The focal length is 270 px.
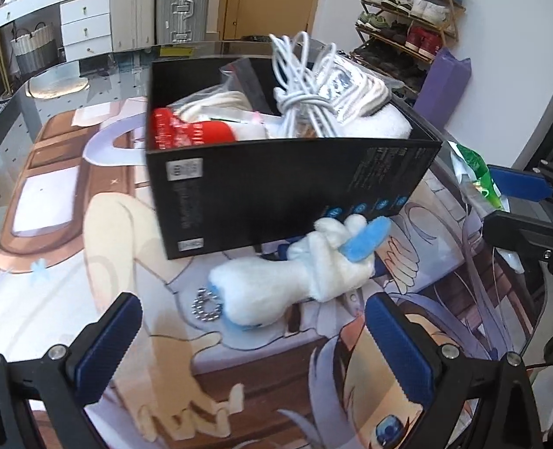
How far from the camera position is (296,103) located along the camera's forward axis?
0.150 meters

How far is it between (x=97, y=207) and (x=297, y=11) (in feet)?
8.825

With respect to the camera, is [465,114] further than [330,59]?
Yes

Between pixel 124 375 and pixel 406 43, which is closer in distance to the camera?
pixel 124 375

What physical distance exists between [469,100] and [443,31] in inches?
16.62

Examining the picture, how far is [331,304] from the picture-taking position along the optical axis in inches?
5.72

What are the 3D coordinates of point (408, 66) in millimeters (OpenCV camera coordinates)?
(846, -965, 1305)

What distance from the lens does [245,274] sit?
4.74 inches

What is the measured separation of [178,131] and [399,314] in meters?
0.127

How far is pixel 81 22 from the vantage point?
0.971 metres

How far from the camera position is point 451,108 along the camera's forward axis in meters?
1.213

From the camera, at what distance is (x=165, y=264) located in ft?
0.459

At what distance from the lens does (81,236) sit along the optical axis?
0.447 ft

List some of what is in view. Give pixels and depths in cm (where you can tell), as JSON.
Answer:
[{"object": "white plush", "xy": [282, 280], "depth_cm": 12.3}, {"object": "black box", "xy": [256, 197], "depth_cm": 12.6}, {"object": "bead chain", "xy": [208, 306]}, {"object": "printed mat", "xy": [51, 206], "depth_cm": 14.3}]

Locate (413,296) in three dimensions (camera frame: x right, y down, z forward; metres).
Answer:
(0.092, 0.048, 0.158)

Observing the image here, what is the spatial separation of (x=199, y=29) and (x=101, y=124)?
67.59 inches

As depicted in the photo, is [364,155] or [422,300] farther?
[422,300]

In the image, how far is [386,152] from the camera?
13.4 centimetres
